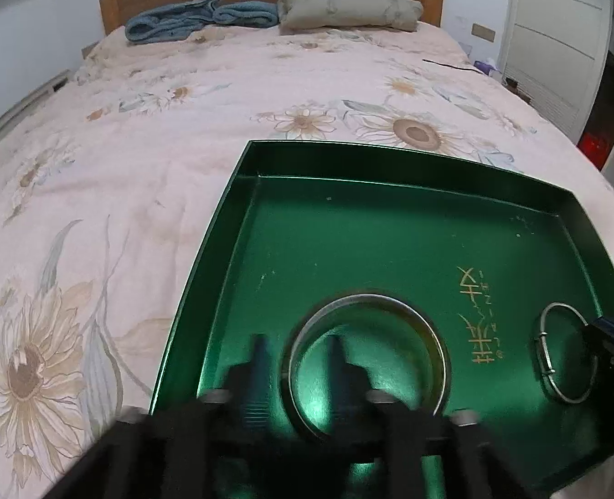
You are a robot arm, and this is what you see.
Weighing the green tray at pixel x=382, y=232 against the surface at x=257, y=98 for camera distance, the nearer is the green tray at pixel x=382, y=232.
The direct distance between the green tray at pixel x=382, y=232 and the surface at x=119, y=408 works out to eighteen centimetres.
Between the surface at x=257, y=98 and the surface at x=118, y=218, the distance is twenty-four centimetres.
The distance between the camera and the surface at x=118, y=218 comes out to eighteen centimetres.
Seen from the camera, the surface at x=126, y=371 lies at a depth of eleven centimetres.
